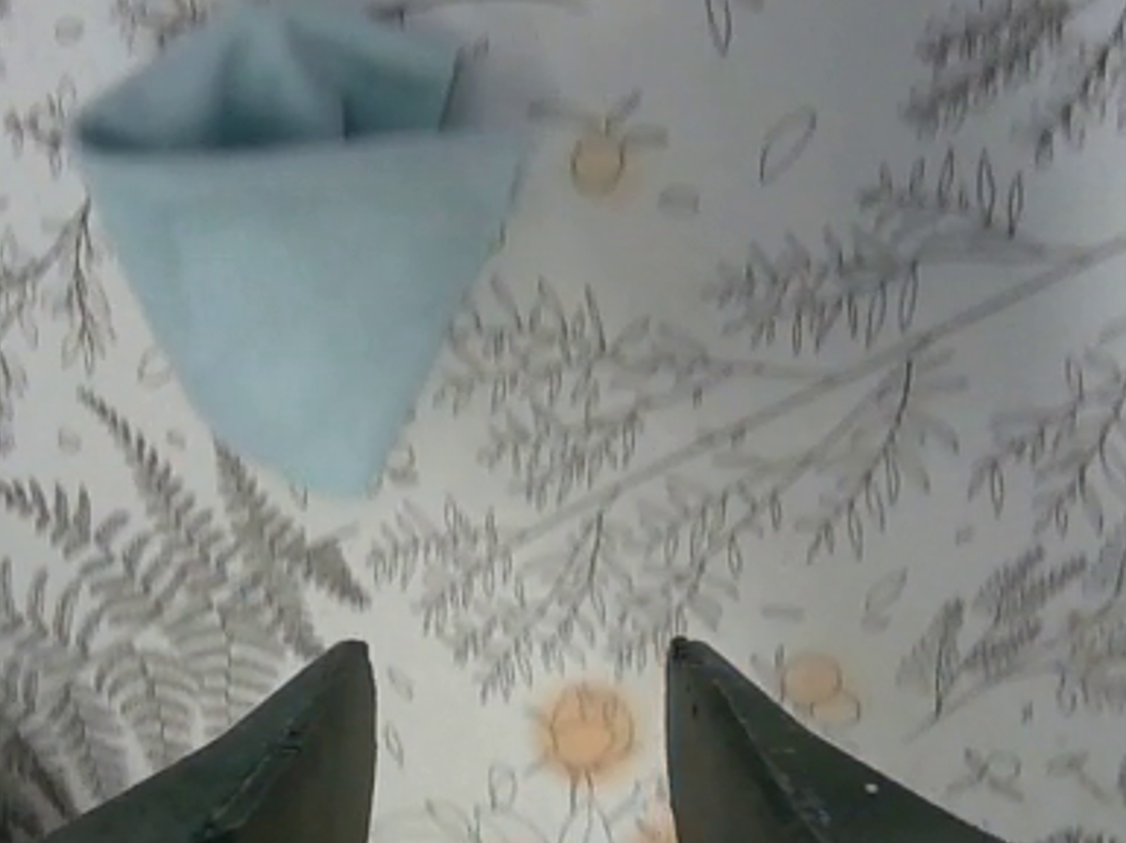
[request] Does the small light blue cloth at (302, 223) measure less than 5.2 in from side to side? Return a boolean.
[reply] true
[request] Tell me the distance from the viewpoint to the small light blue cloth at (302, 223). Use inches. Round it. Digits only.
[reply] 7
